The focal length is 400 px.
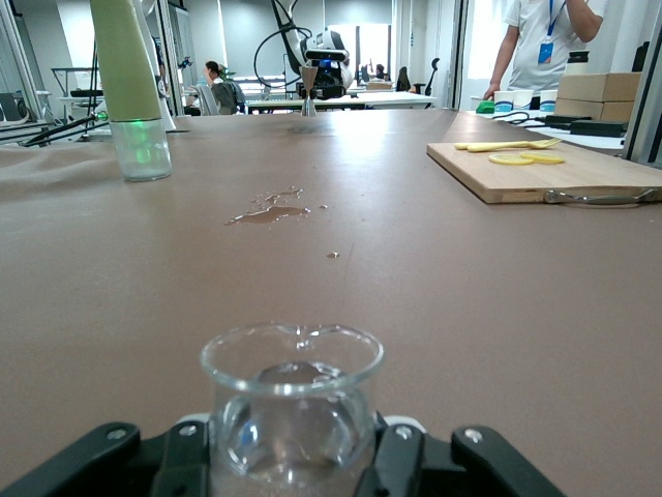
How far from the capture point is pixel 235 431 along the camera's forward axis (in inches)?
4.69

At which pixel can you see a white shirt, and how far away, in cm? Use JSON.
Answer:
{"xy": [527, 52], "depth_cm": 194.0}

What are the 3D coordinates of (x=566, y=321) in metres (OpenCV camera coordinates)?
(0.129, 0.040, 0.221)

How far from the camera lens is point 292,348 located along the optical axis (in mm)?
200

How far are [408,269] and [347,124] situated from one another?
100.3 cm

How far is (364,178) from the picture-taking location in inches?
21.77

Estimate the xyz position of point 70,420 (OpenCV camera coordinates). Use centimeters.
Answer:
(-10.8, 7.0, 16.3)

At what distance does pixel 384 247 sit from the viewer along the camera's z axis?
0.324 m

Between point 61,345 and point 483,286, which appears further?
point 483,286

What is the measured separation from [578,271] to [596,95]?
3.315 ft

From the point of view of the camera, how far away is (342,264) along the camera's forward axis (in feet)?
0.979

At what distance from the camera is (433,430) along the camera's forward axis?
0.507 feet

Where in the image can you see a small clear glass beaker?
(292,409)

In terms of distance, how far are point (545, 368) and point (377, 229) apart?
8.02 inches

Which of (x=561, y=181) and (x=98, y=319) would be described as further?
(x=561, y=181)

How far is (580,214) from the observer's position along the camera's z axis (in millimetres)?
388

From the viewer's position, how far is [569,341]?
204 mm

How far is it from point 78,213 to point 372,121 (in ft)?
3.331
